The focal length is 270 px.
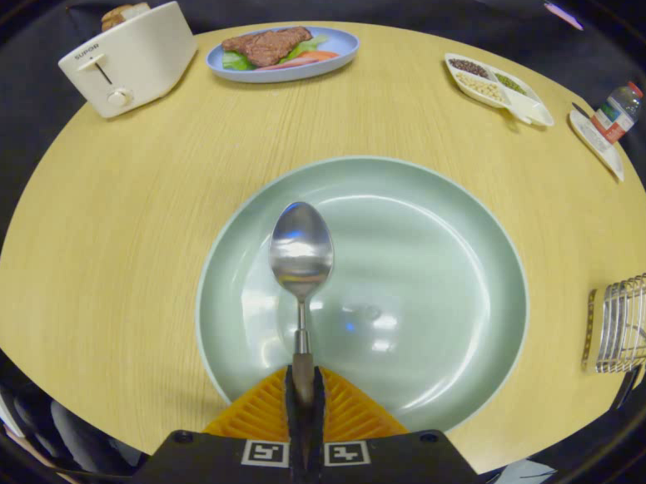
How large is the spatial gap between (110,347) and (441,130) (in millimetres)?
386

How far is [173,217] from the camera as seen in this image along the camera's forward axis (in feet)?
0.64

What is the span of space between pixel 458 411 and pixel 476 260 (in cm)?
12.0

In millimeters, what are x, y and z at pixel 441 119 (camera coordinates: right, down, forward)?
(129, -154, 241)

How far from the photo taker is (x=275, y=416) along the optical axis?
0.282 ft

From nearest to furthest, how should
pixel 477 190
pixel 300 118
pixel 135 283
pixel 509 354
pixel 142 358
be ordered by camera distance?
pixel 509 354 → pixel 142 358 → pixel 135 283 → pixel 477 190 → pixel 300 118

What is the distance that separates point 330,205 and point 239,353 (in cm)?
12.7

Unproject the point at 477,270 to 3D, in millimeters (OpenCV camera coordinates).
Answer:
(110, 22, 167)

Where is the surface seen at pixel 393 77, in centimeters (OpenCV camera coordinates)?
(9.3, -24.7, 27.6)

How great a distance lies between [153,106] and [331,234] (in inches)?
12.73

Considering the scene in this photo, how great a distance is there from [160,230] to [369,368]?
197 millimetres

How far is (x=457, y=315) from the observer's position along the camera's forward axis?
0.16 meters

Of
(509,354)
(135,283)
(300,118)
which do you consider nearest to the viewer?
(509,354)

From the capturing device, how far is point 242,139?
9.01 inches

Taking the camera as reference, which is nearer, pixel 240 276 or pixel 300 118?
pixel 240 276

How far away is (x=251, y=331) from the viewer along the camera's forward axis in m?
0.15

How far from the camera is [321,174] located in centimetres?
17.8

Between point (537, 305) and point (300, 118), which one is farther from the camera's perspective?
point (300, 118)

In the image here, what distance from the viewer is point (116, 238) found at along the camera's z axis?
0.19 m

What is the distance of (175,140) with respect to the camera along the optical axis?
0.760ft

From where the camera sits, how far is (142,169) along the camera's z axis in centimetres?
21.8

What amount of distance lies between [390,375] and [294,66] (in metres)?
0.35

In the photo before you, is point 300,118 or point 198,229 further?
point 300,118
